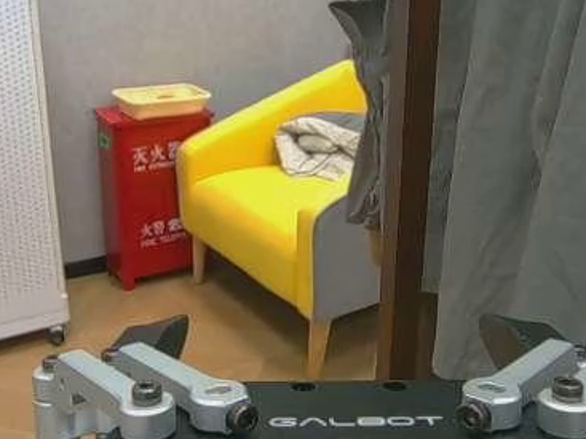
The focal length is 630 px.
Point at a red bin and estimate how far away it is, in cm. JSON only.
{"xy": [146, 238], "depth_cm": 205.1}
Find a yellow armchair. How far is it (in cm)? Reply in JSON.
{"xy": [277, 222], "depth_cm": 164.4}
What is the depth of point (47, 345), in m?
1.725
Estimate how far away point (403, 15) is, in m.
0.623
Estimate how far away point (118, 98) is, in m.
1.993
